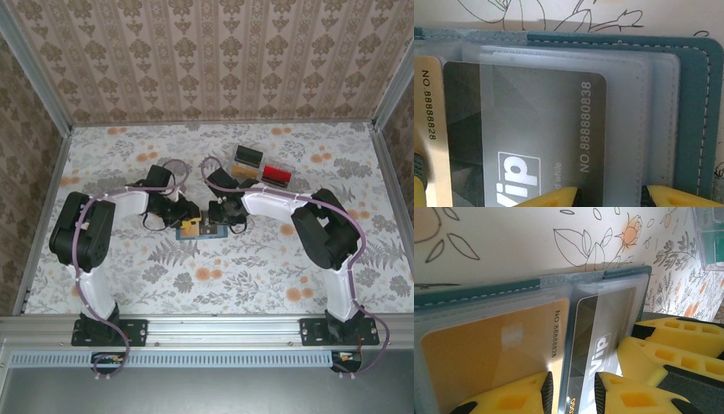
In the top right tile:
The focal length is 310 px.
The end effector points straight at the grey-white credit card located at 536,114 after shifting 0.9 in to the left and 0.9 in up.
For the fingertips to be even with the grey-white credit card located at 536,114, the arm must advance 0.4 in.
